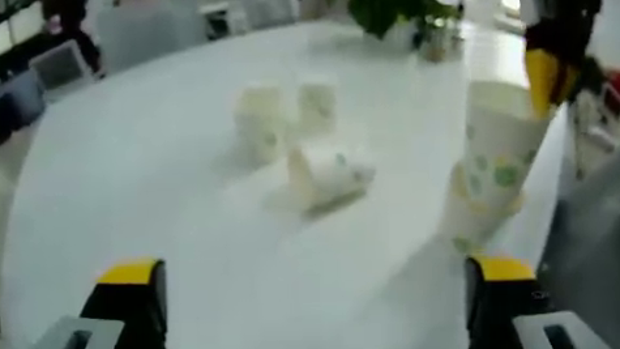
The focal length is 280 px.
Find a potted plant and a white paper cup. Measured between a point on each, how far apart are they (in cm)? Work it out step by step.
Potted plant: pixel (389, 4), depth: about 69.7 cm
White paper cup: pixel (316, 96), depth: about 40.5 cm
Gap in the image plane: about 39.2 cm
Depth gap = 69.7 - 40.5 = 29.2 cm
Distance = sqrt(gap in the image plane^2 + depth gap^2) = sqrt(39.2^2 + 29.2^2) = 48.9 cm
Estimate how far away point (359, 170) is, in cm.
29.6
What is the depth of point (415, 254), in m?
0.25
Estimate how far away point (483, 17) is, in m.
3.98
